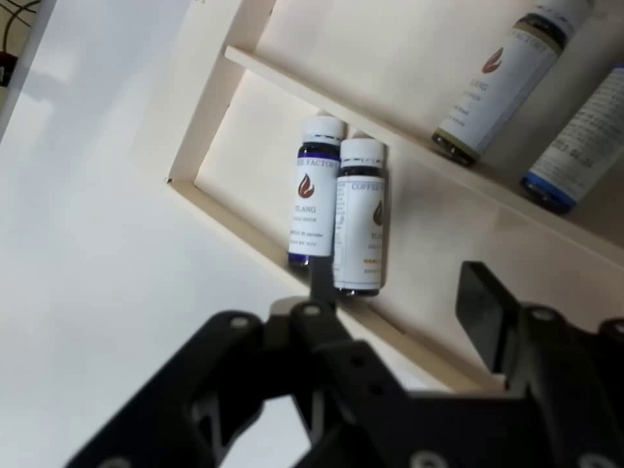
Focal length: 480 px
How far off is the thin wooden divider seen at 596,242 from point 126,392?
0.303 m.

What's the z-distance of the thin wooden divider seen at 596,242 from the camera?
0.193 m.

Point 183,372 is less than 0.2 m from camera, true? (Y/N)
Y.

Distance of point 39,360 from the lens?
0.377 m.

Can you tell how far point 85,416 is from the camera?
0.352 m.

